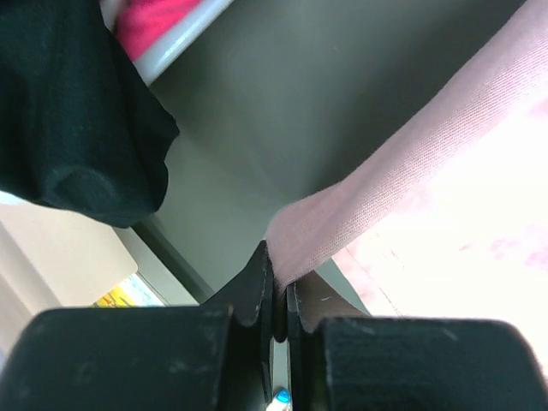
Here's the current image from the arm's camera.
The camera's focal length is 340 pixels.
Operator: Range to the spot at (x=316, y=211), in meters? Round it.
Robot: 0.12
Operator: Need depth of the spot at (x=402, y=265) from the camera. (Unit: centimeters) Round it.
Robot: 25
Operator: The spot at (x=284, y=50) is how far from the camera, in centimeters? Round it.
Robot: 22
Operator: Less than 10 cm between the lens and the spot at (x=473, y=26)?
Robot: Nope
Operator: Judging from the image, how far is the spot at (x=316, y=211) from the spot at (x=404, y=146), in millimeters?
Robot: 37
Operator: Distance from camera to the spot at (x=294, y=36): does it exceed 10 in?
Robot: Nope
